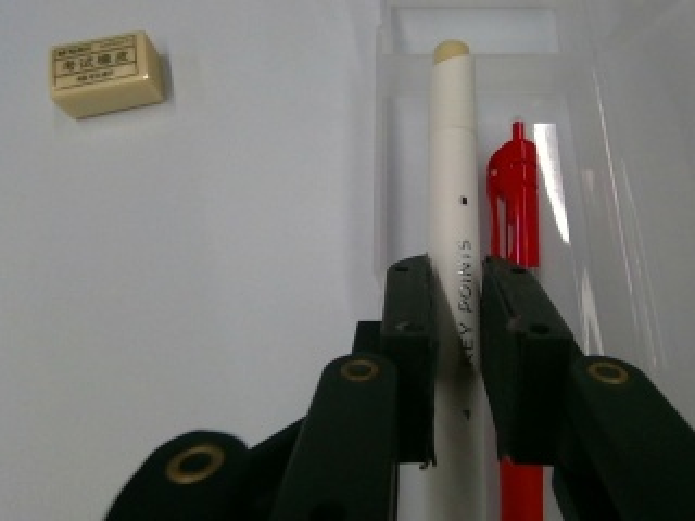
Prompt: If y coordinates were measured upward from the bottom edge of the photo, which of the white pen at pixel <452, 153> or the small beige eraser at pixel <107, 72> would have the smaller y?
A) the small beige eraser B) the white pen
Response: B) the white pen

Prompt: To widen the gap between the small beige eraser at pixel <107, 72> and the red pen at pixel <515, 196> by moving only the red pen at pixel <515, 196>, should it be shoved right or left in the image?
A) right B) left
Response: A) right

Prompt: In Hebrew reading order, which of the small beige eraser at pixel <107, 72> or the white pen at pixel <452, 153> would be read first?
A) the white pen B) the small beige eraser
Response: A) the white pen

Prompt: If the white pen at pixel <452, 153> and the red pen at pixel <515, 196> were towed in a line straight toward the camera, would the red pen at pixel <515, 196> be in front?
A) no B) yes
Response: A) no

